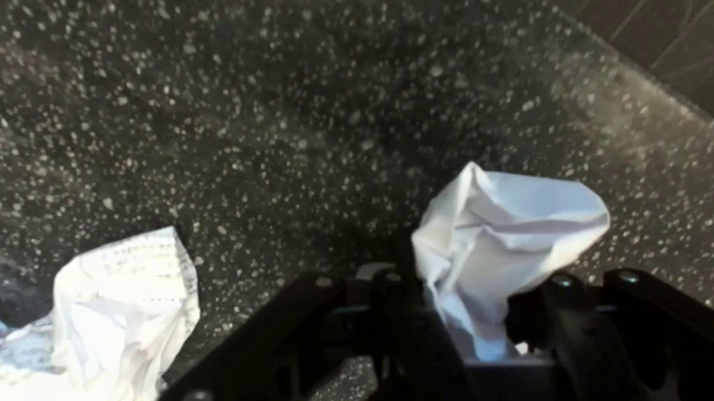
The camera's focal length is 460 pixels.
Input: What's the range from the camera to the spot at pixel 261,75?
A. 146 millimeters B. 248 millimeters
Output: A
Input: Tell me how far it is between the spot at pixel 370,219 and the spot at pixel 169,374.
A. 127 millimeters B. 72 millimeters
Output: A
Input: Estimate the camera's range to the spot at pixel 190,304.
A. 112 millimeters B. 186 millimeters C. 309 millimeters D. 67 millimeters
Output: B
Input: What distance is the spot at pixel 169,374 from the camera at?
A. 142 millimeters B. 494 millimeters C. 326 millimeters D. 215 millimeters
Output: D
Input: Tell me if the spot at pixel 391,1 is nearer to the camera than 300 millimeters.
A. Yes B. No
Output: A
Input: Tell me how far into the scene the spot at pixel 52,0 sits, measured from the camera.
A. 140 millimeters B. 219 millimeters
Output: A
Input: Tell me the distance from the camera to the spot at pixel 370,219.
A. 80 millimeters B. 38 millimeters C. 168 millimeters
Output: C
Input: Checking: how far is the spot at pixel 274,260 from my camera right now?
A. 1434 millimeters B. 717 millimeters C. 359 millimeters D. 179 millimeters
Output: D
